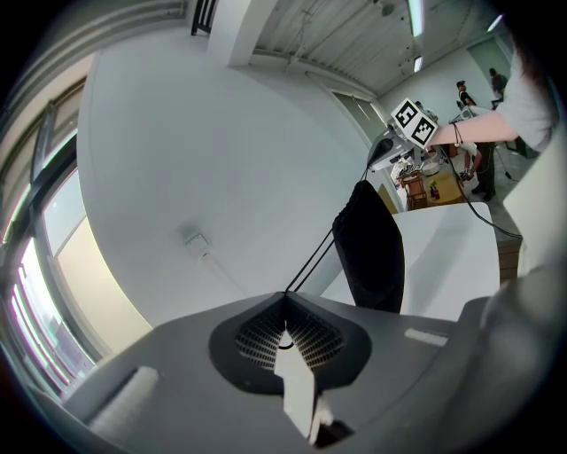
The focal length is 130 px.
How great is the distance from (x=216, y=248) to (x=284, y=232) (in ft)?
1.06

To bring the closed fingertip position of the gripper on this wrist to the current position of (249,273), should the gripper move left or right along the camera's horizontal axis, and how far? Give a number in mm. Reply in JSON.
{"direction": "left", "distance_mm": 158}

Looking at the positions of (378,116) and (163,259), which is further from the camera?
(378,116)

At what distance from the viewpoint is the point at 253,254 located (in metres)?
0.57

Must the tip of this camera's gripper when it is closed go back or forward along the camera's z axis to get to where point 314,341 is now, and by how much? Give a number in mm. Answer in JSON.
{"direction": "back", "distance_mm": 40}

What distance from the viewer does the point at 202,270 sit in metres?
0.47

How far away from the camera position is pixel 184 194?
47.5cm

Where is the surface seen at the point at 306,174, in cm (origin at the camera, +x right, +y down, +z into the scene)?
(14.1, -31.2, 78.0)

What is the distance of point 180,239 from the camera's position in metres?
0.45

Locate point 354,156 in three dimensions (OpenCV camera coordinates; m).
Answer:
(0.679, -0.658, 1.107)

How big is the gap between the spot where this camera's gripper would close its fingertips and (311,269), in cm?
61.3

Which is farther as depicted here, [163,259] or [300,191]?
[300,191]

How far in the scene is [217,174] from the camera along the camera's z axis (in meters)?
0.55

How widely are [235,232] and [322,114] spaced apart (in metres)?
1.29

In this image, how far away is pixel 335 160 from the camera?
0.94 m

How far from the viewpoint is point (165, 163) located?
440mm

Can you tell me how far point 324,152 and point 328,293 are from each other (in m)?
0.92

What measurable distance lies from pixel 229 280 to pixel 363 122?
10.103 ft

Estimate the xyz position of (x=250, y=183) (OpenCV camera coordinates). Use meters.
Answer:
(-0.161, -0.197, 0.612)

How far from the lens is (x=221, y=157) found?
22.10 inches

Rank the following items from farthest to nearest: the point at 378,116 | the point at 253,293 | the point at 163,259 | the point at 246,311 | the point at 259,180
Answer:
1. the point at 378,116
2. the point at 259,180
3. the point at 253,293
4. the point at 163,259
5. the point at 246,311

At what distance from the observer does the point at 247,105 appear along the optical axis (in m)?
0.66

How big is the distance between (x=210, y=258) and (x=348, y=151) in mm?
1346

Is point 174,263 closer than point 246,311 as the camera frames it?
No

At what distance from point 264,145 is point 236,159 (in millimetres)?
187

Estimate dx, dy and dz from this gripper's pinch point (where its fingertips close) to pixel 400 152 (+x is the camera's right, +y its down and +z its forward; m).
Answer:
(0.269, -0.226, 0.125)

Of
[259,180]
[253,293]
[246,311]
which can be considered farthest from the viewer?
[259,180]
